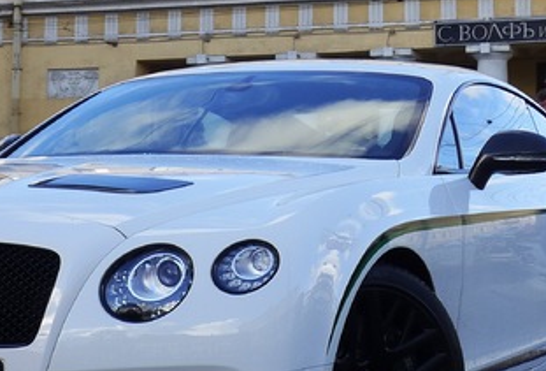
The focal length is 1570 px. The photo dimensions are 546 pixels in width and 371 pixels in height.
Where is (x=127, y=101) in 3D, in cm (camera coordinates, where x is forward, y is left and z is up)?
(610, 57, 33)

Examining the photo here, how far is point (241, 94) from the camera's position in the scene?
19.0ft

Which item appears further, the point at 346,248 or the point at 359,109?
the point at 359,109

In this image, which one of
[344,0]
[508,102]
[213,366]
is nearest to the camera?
[213,366]

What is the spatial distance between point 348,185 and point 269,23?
30.7 m

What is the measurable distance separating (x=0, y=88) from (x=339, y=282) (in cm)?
3368

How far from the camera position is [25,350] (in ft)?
13.5

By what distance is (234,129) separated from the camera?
556 centimetres

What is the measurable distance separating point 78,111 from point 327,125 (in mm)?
1200

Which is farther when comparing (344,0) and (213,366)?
(344,0)

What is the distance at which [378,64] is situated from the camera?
6147 mm

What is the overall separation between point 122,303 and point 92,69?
33025 mm

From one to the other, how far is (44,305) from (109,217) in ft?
1.05

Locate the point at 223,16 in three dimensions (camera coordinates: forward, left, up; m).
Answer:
(35.65, 1.12, 3.82)

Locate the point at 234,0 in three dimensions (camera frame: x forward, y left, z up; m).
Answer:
(35.41, 0.87, 4.15)

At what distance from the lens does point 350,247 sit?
453cm

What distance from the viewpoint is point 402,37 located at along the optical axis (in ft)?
113

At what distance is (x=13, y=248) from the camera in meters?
4.26

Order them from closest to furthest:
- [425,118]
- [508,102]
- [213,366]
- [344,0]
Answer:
[213,366], [425,118], [508,102], [344,0]

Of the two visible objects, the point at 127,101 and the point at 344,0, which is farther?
the point at 344,0

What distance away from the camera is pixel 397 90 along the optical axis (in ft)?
18.9

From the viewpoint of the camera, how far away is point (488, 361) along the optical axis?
5.42 m

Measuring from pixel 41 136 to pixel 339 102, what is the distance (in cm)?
123
